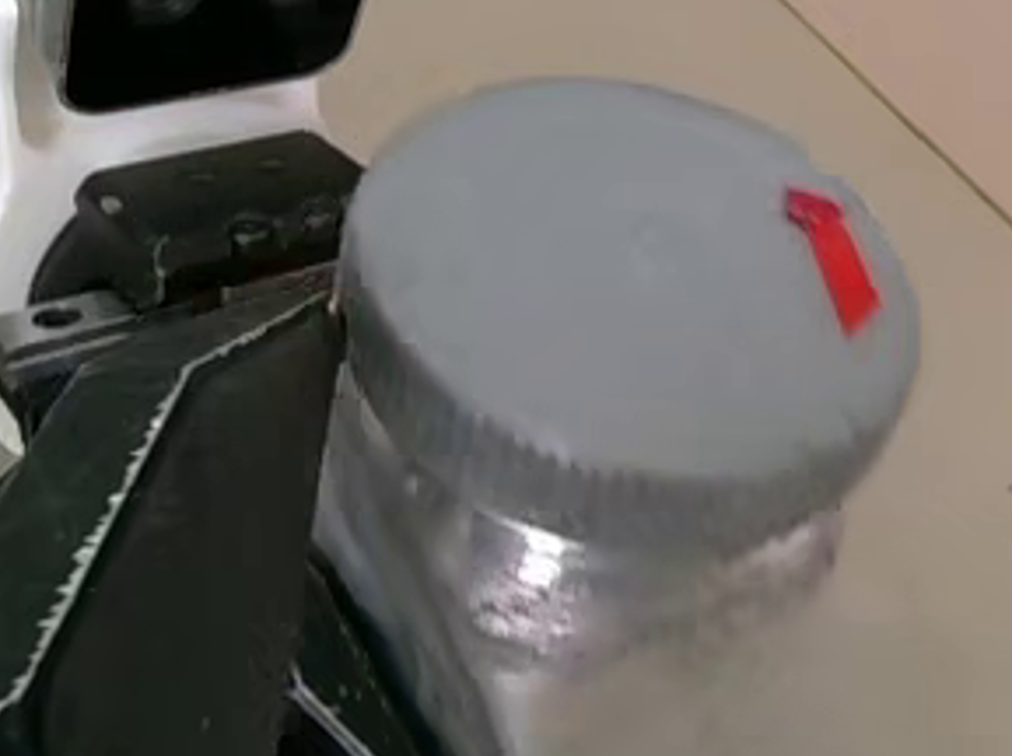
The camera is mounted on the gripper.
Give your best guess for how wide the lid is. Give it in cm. 4.6 cm
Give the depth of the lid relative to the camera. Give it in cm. 10.3 cm
